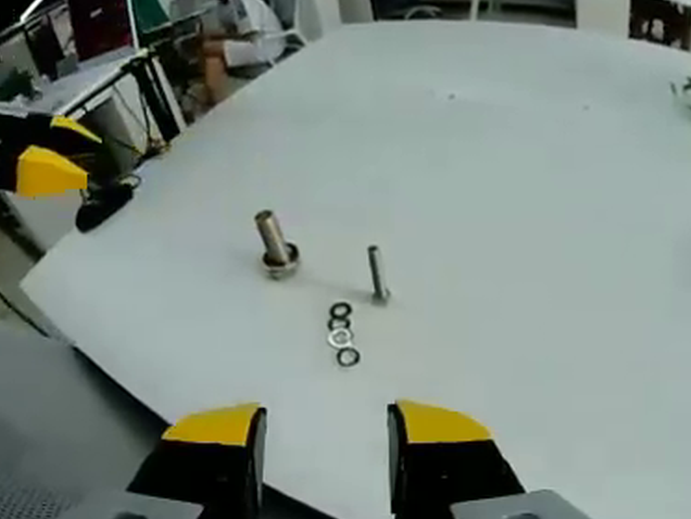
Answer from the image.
Compute the depth of the spot at (571, 258) in camera coordinates. Give it in mm. Just the number.
Answer: 321
How far into the scene is the white table at (577, 162), counting from the camera (mm)? Just the number.
Answer: 417
From the camera, how far is the spot at (443, 160) (mm)? Just the number.
Answer: 465
What's the straight distance from the white table at (577, 162) over to the spot at (608, 67) (mm)? Just the number.
Answer: 436
Tell me how far into the scene the spot at (193, 37) sits, measured from the camera. Give it in mm. Just the number.
Answer: 2518
How far is it from the spot at (193, 37) over to the spot at (443, 160) (mm)? Just the number.
Answer: 2892
what is distance of the spot at (406, 93) to the camera
Give it in mm. Just the number.
Answer: 626
